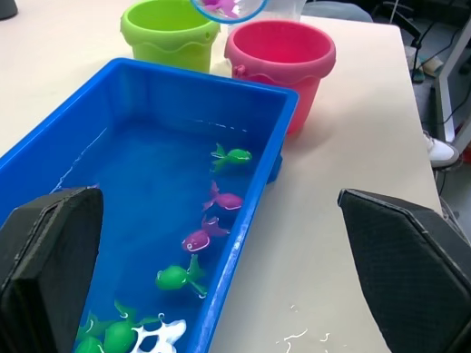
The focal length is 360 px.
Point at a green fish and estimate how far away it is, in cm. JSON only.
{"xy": [171, 279], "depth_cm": 25.2}
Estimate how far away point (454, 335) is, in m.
0.060
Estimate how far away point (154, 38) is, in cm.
36.8
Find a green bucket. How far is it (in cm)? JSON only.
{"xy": [153, 35], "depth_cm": 36.8}
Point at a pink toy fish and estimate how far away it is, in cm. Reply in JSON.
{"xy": [229, 201], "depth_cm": 31.3}
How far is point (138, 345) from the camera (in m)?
0.229
